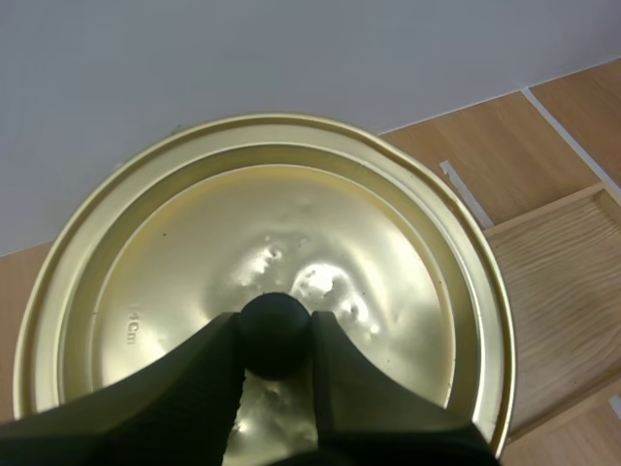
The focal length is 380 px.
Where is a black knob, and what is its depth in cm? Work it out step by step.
Location: (273, 322)
Edge pixels: (273, 293), (273, 379)
Apparent size = 379 - 293 = 86 px
Physical size ~ 2.7 cm
Depth = focal length * physical size / apparent size = 380 * 2.7 / 86 = 11.9 cm
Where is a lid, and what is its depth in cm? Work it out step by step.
Location: (243, 208)
Edge pixels: (47, 257), (505, 293)
Apparent size = sqrt((505 - 47)**2 + (293 - 257)**2) = 459 px
Physical size ~ 16.2 cm
Depth = focal length * physical size / apparent size = 380 * 16.2 / 459 = 13.4 cm
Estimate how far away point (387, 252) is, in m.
0.14
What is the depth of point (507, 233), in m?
0.36
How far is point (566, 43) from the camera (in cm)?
41.7
